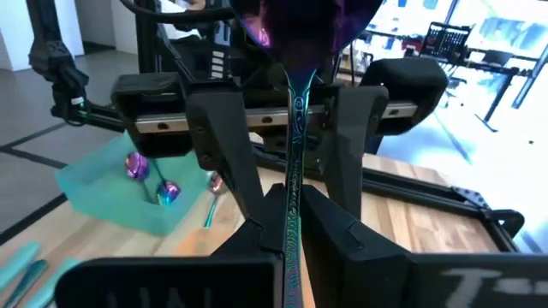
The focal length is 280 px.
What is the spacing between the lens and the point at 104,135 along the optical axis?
2288 millimetres

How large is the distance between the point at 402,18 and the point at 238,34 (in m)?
4.200

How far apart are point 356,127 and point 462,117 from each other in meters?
4.555

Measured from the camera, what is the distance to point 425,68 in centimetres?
15.8

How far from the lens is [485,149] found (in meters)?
3.036

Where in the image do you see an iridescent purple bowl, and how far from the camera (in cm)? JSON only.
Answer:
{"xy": [300, 35], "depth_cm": 8.3}

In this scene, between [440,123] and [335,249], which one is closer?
[335,249]

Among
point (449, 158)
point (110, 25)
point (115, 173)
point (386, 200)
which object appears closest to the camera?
point (115, 173)

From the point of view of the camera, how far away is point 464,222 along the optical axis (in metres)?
0.545

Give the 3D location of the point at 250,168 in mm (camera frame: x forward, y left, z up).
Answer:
(133, 10, -8)

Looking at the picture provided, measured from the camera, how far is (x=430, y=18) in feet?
11.644

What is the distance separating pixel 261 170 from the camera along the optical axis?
609mm

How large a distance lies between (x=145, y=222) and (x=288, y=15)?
1.323 feet

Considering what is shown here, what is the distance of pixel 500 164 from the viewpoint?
8.976ft

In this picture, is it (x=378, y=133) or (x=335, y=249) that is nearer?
(x=335, y=249)

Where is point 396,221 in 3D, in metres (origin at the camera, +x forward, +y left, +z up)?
(0.520, -0.233, -0.128)

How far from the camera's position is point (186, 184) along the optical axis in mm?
529

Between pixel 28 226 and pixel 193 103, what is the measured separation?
16.79 inches
